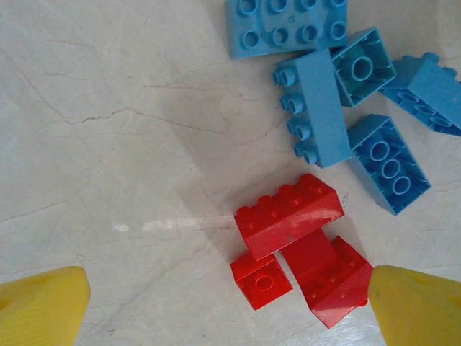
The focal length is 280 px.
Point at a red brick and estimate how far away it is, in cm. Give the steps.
Position in the image: (288, 216)
Opposite edges: (243, 237), (334, 189)
Apparent size = √((334 − 243)² + (237 − 189)²) = 103 px
Actual size ≈ 6.2 cm
Distance from the camera = focal length × actual size / apparent size = 280 × 6.2 / 103 = 16.9 cm
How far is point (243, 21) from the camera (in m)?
0.14
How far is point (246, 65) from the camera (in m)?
0.17
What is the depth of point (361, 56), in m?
0.16
